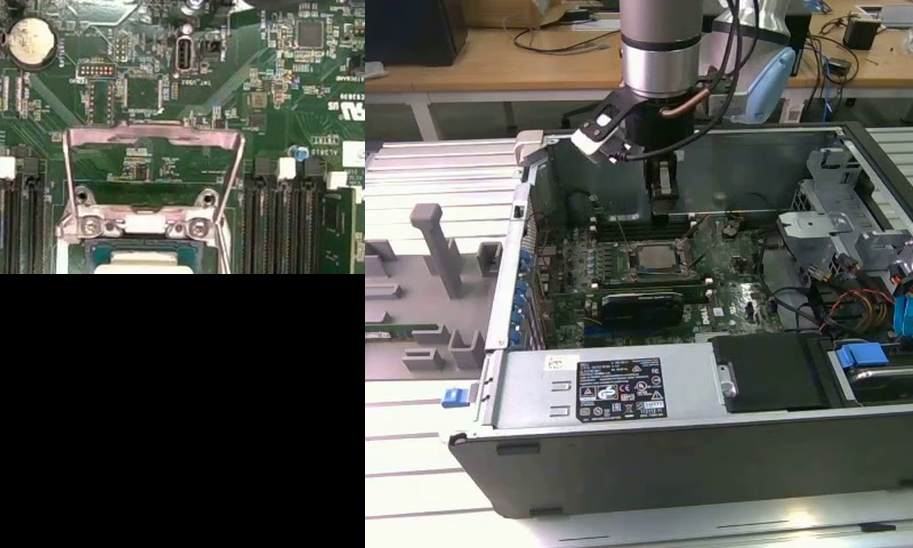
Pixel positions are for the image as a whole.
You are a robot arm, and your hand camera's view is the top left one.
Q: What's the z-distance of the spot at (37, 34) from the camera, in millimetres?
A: 220 mm
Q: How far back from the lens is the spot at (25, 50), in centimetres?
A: 22.0 cm
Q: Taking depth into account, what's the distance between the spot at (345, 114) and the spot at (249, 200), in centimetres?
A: 5.9 cm
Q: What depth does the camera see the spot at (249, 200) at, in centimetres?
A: 23.2 cm
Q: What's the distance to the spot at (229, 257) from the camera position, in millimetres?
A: 231 mm
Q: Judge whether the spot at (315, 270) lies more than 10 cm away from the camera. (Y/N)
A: Y
